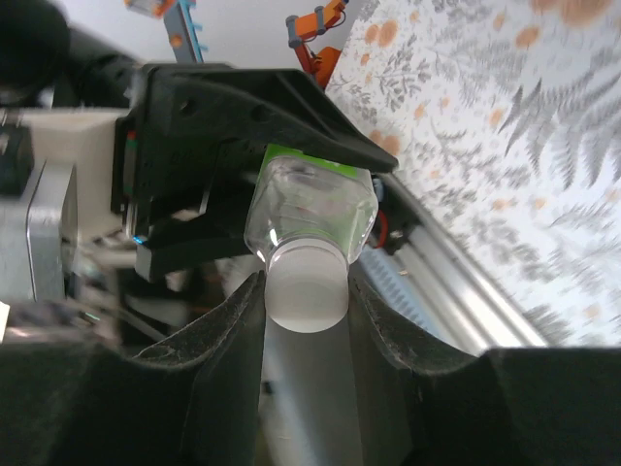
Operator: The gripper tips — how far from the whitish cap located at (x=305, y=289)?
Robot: roughly 1.1 cm
